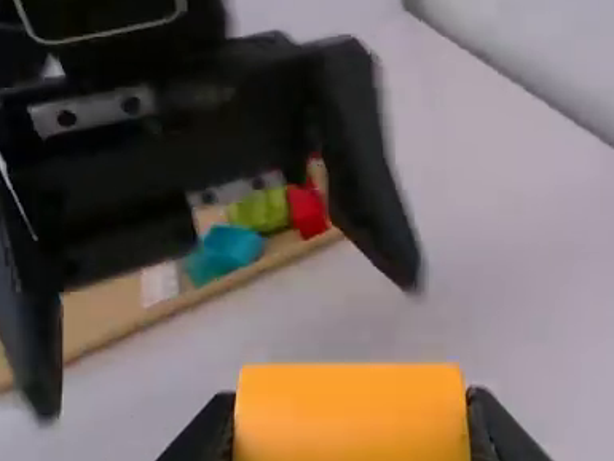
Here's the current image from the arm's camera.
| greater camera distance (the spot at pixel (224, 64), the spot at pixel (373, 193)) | spot at pixel (224, 64) |
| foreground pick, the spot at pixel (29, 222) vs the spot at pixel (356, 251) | spot at pixel (29, 222) |
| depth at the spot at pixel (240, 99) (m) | 0.199 |
